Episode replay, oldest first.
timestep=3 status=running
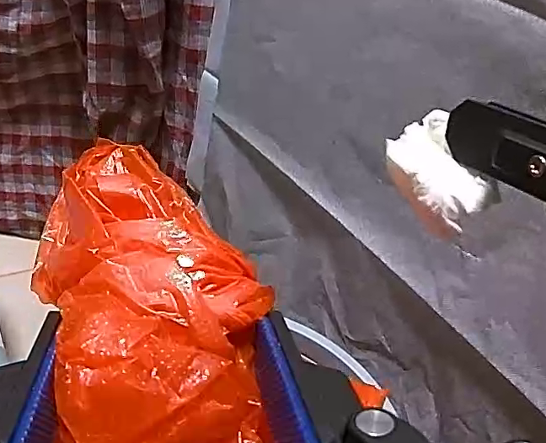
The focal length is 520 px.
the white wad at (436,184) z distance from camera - 14.4 cm
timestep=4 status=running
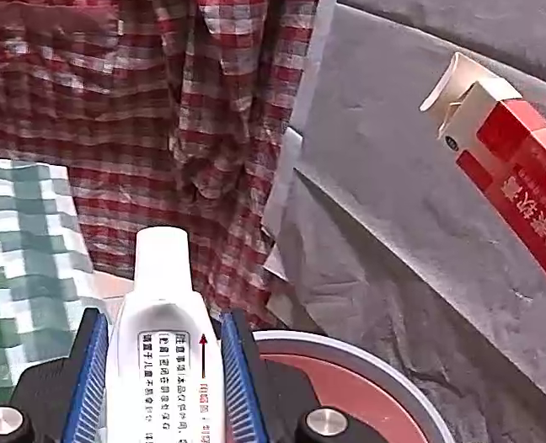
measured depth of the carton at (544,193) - 17.4 cm
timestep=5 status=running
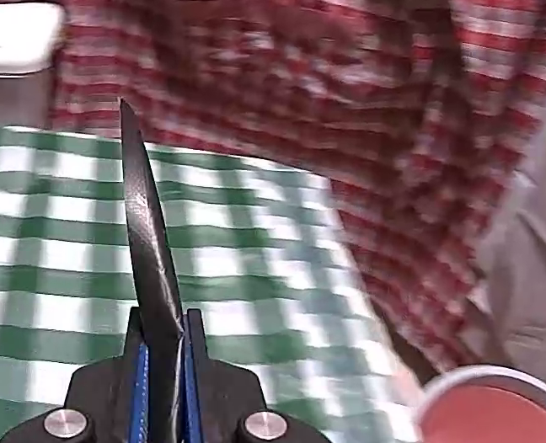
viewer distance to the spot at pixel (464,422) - 46.2 cm
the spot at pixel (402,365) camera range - 80.5 cm
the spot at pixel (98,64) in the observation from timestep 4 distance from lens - 64.1 cm
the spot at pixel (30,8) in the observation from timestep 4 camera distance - 60.7 cm
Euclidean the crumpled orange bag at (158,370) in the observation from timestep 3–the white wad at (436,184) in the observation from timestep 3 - 9.1 cm
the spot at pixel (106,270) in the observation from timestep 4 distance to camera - 82.9 cm
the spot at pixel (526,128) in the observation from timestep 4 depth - 17.5 cm
